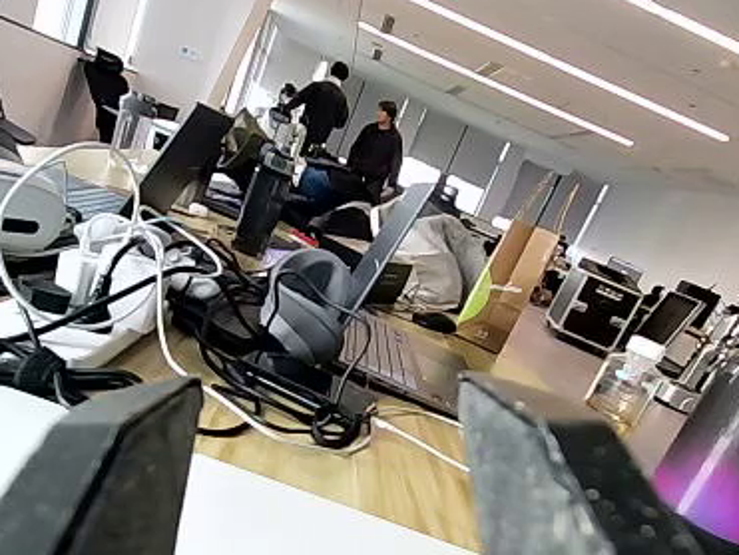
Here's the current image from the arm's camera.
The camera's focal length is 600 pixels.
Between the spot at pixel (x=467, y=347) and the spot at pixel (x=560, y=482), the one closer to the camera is the spot at pixel (x=560, y=482).
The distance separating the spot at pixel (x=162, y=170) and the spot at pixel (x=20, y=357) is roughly 57.5 cm.
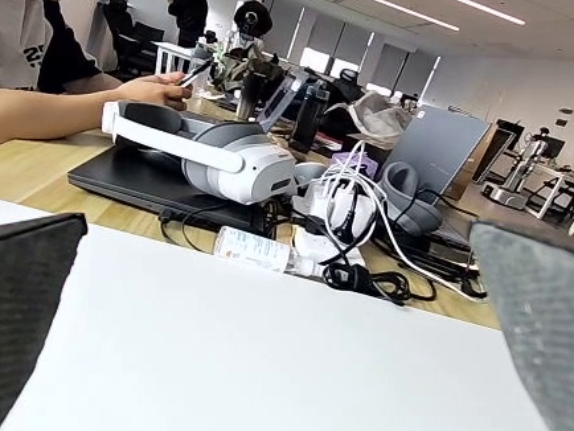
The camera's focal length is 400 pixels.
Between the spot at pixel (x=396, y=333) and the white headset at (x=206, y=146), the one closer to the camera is the spot at pixel (x=396, y=333).
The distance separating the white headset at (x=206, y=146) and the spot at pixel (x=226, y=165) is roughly 3.7 cm.
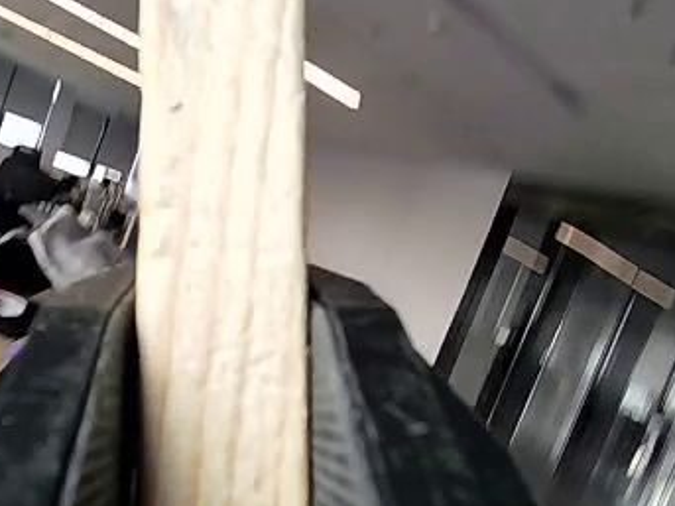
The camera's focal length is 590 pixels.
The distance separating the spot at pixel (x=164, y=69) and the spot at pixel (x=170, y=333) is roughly 3.6 cm.
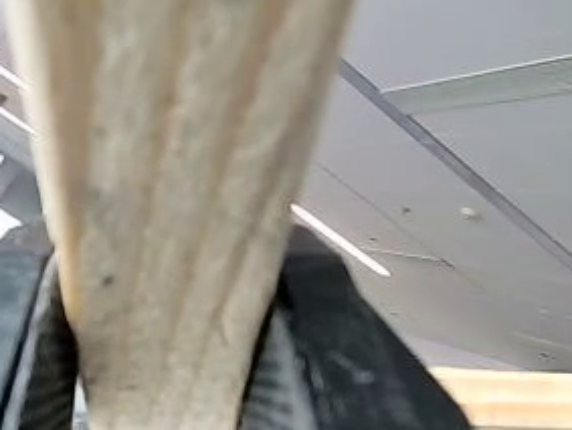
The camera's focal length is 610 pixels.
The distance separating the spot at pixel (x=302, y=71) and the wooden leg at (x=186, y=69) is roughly 1.0 cm.
